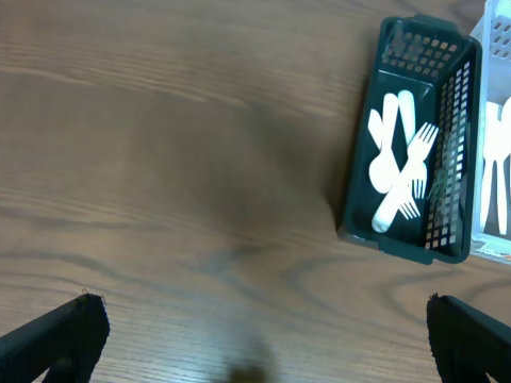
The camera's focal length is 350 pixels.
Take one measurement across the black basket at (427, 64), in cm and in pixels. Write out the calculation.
True size: about 12.9 cm
Edges: (359, 127), (475, 149)
Apparent size = sqrt((475 - 359)^2 + (149 - 127)^2) = 118 px
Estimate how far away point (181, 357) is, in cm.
37.1
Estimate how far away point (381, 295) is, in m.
0.404
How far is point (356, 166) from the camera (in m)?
0.367
